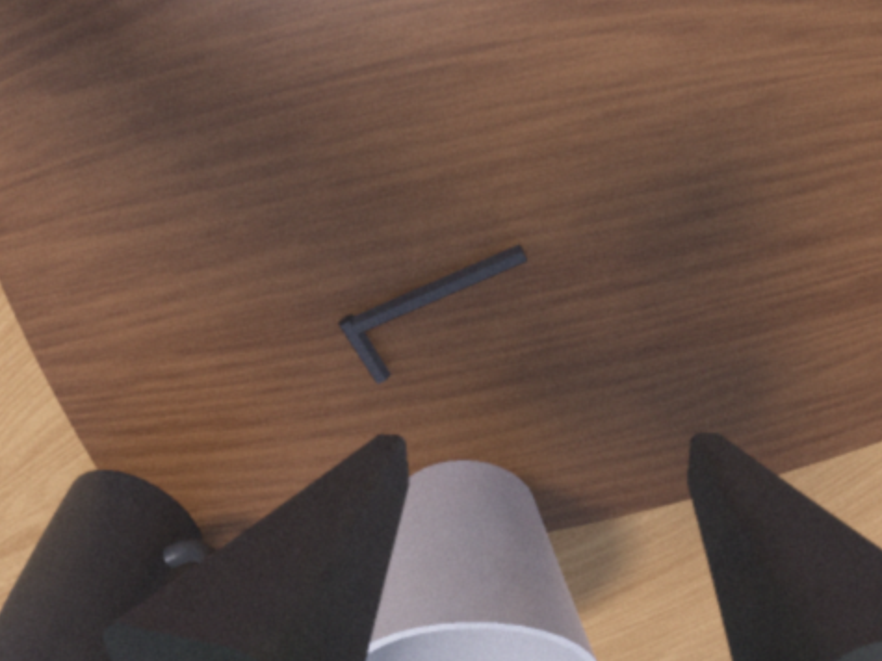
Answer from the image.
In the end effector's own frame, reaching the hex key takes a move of 45 mm to the left, 5 mm up and 96 mm forward.
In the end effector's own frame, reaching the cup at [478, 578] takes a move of 22 mm to the left, 72 mm down and 45 mm forward.
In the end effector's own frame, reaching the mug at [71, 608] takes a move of 175 mm to the left, 96 mm down and 24 mm forward.
